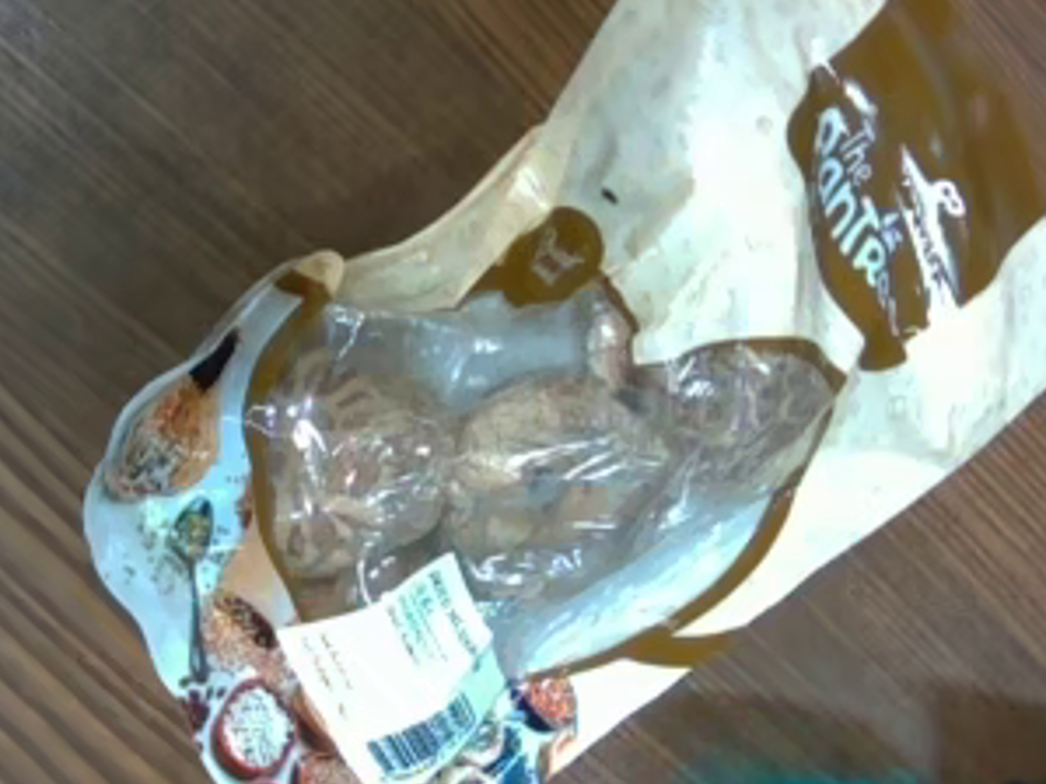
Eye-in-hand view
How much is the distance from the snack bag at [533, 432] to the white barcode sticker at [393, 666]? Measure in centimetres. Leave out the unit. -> 5.3
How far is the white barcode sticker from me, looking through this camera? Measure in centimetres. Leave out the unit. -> 22.2
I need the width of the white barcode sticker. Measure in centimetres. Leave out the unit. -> 3.7
